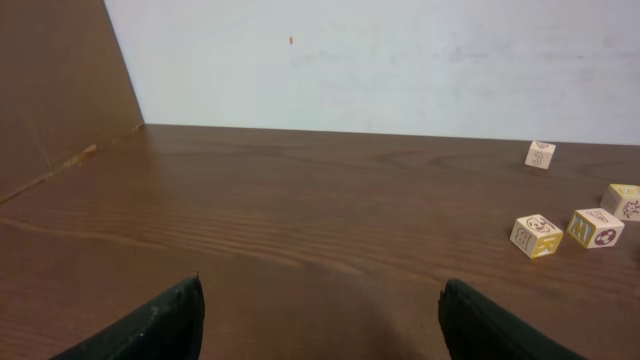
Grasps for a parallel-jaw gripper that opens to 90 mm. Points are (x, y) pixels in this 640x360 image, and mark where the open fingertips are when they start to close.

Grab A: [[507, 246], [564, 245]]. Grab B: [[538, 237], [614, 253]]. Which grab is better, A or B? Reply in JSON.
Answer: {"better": "A", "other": "finger_hits_object"}

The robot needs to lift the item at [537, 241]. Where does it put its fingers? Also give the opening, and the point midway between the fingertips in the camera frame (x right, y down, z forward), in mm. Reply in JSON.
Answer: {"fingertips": [[499, 225], [570, 262]], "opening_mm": 72, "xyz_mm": [219, 64, 335]}

